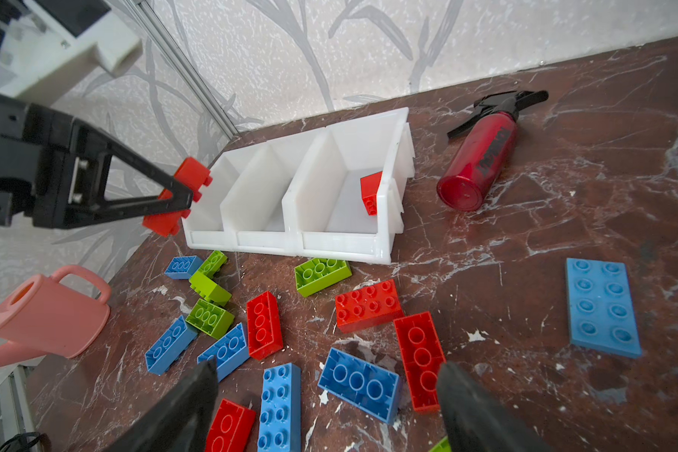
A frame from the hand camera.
Suppose a lens blur is added that grows stronger with distance from the camera. Which of the green brick at column 208, row 317 or the blue lego at column 602, row 324 would be more blurred? Answer: the green brick
Would pushing the blue lego at column 602, row 324 to the right, as seen from the camera, move it toward the red lego at column 369, row 306? Answer: no
If something is placed just right of the red lego at column 369, row 306 in the picture, is it on the side of the red lego at column 369, row 306 that faces the blue lego at column 602, row 324? Answer: yes
Which half of the photo could you skip when looking for the green brick at column 208, row 317, left or right? Answer: right
